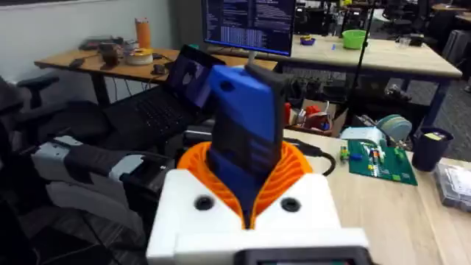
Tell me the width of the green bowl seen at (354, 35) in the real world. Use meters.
0.19
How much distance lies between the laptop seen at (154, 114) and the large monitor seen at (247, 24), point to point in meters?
0.90
